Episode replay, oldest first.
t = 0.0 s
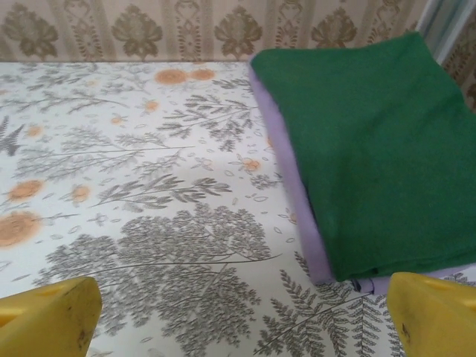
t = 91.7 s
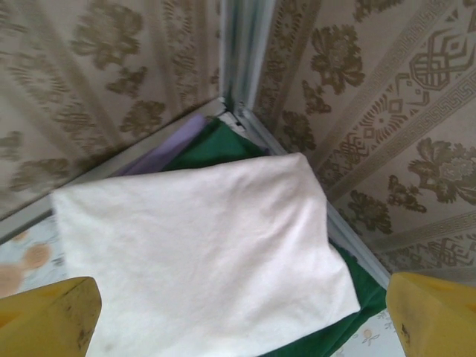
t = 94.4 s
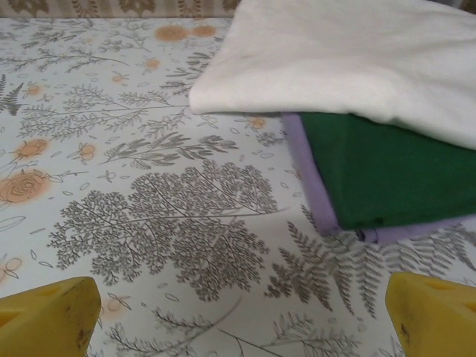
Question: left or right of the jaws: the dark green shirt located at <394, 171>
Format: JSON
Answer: {"result": "right"}

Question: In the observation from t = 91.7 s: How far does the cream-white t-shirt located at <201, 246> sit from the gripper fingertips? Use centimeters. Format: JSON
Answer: {"result_cm": 21.0}

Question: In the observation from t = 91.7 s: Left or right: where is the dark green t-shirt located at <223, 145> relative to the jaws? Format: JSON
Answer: {"result": "left"}

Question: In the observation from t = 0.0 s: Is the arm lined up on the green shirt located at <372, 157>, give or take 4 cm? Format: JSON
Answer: {"result": false}

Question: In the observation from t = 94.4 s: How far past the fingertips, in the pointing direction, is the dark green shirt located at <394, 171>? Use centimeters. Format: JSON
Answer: {"result_cm": 11.5}

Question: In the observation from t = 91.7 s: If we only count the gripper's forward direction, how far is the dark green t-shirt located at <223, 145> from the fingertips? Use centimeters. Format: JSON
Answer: {"result_cm": 26.5}

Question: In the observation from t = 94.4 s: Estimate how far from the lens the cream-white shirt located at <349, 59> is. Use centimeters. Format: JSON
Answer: {"result_cm": 21.4}

